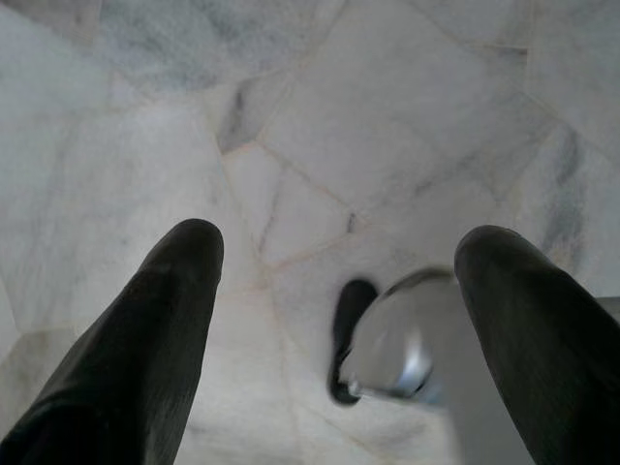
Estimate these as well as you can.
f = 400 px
Estimate the camera's range to the spot at pixel column 250, row 168. Use a full sentence.
From where the picture was taken, the spot at pixel column 250, row 168 is about 61.4 centimeters away.
How far are the spot at pixel column 306, row 339 and the spot at pixel column 289, row 310 from each other? Use a full sentence.
Taking depth into account, the spot at pixel column 306, row 339 and the spot at pixel column 289, row 310 are 5.5 centimeters apart.
depth check: the spot at pixel column 306, row 339 vs the spot at pixel column 531, row 449, which is farther
Use a full sentence.
As for the spot at pixel column 306, row 339 and the spot at pixel column 531, row 449, the farther away is the spot at pixel column 306, row 339.
What's the as-the-crow-flies distance from the spot at pixel column 159, row 98 to the spot at pixel column 231, row 53? Use a full sentence.
The real-world distance between the spot at pixel column 159, row 98 and the spot at pixel column 231, row 53 is approximately 13.0 centimeters.
What's the distance to the spot at pixel column 231, row 53 from the camera position? Use a full sentence.
The picture puts the spot at pixel column 231, row 53 at a depth of 60.0 centimeters.
In this picture, how far from the camera is the spot at pixel column 289, row 310? Use a full sentence.
The range from the camera to the spot at pixel column 289, row 310 is 62.7 centimeters.
